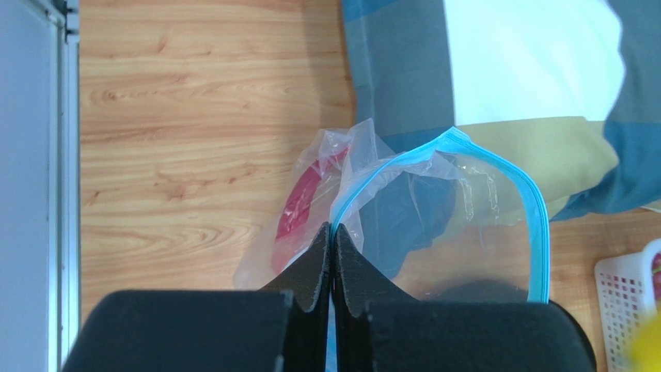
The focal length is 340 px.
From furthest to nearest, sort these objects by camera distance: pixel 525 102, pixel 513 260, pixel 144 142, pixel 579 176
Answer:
pixel 513 260 > pixel 144 142 > pixel 579 176 > pixel 525 102

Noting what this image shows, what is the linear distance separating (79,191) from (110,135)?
0.251ft

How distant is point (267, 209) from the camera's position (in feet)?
1.413

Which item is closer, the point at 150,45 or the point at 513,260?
the point at 150,45

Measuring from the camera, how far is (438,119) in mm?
333

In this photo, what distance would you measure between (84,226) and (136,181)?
78 millimetres

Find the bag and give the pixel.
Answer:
(434, 210)

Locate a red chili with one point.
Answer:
(298, 203)

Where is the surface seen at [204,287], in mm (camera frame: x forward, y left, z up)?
(408, 160, -120)

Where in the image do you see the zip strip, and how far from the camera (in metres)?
(332, 232), 0.135 metres

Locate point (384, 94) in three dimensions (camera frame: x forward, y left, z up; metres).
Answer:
(0.358, -0.053, 0.101)

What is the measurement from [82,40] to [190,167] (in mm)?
208

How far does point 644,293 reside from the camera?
1.278 feet

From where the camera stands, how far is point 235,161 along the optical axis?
43.1 centimetres

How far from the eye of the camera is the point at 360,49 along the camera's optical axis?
369 millimetres

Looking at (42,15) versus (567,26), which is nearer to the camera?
(567,26)

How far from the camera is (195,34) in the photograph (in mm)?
440

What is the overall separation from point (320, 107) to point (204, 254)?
243mm

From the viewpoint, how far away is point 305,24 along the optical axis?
1.536ft

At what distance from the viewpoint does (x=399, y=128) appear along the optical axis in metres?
0.352
